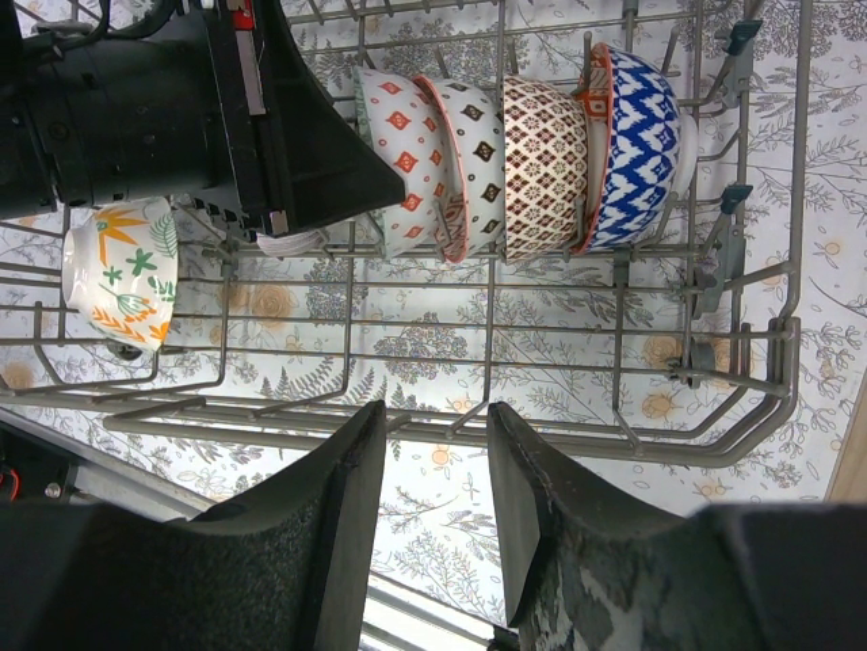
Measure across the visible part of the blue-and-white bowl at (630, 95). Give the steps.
Actual size: about 9.7 cm
Opposite edges: (626, 243), (631, 55)
Size in the image = sqrt((631 - 626)^2 + (243 - 55)^2) = 188 px
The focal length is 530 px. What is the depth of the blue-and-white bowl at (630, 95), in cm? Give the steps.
Distance from the camera = focal length * actual size / size in the image = 530 * 9.7 / 188 = 27.3 cm
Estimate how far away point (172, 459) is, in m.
0.478
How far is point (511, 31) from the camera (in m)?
0.412
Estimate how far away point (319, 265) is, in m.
0.448
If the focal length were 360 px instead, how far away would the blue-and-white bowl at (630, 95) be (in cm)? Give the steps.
Distance from the camera = focal length * actual size / size in the image = 360 * 9.7 / 188 = 18.6 cm
